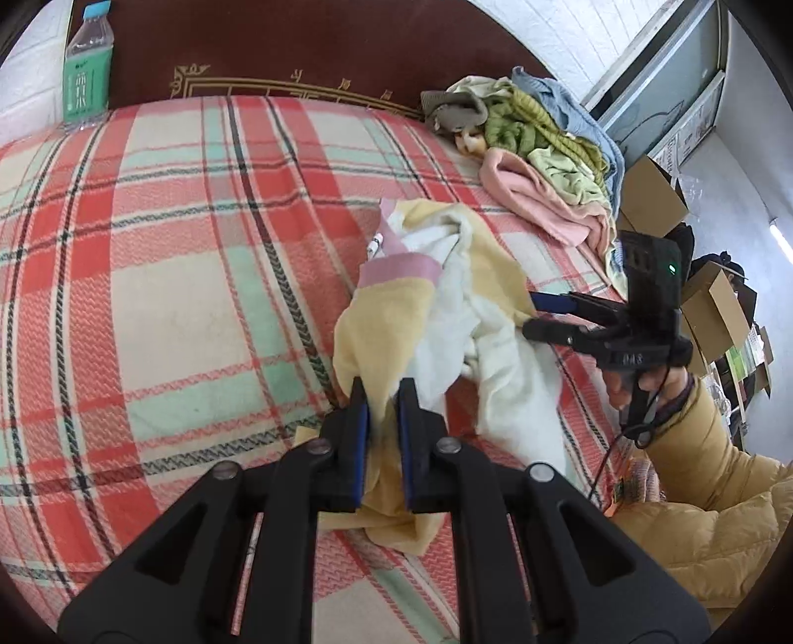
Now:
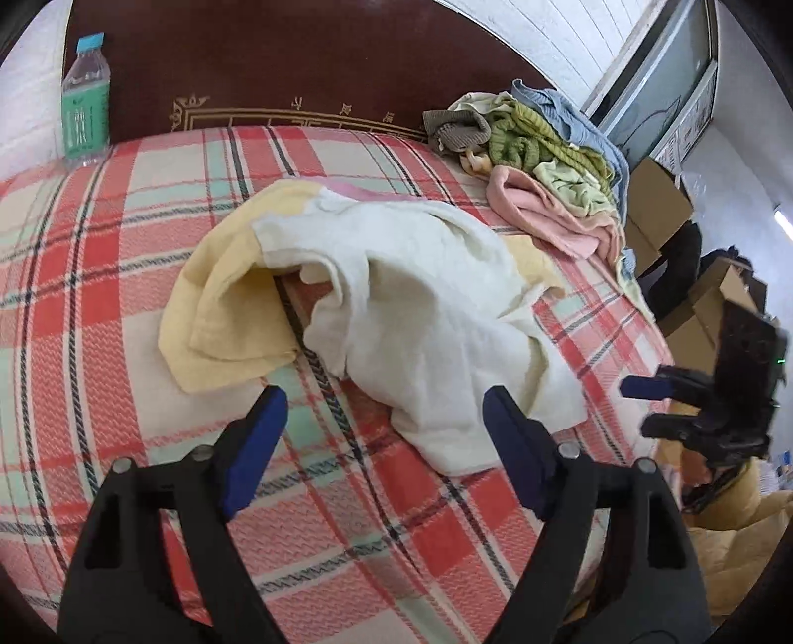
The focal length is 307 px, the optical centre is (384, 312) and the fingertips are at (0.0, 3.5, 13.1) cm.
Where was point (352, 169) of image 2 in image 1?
[348, 140]
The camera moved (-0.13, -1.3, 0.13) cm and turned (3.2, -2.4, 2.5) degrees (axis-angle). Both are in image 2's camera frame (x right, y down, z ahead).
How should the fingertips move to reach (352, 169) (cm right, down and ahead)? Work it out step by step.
Match in image 1: (348, 140)
Lens distortion: too large to triangulate
Estimated depth ≈ 29.9 cm
Right of the camera ≈ -3.4 cm
Down from the camera ≈ -15.2 cm
From the fingertips = (right, down, depth) - fingertips = (-3.4, -15.2, 29.9) - (0.0, 3.5, 13.1) = (-3.4, -18.7, 16.8) cm
Between the fingers? no
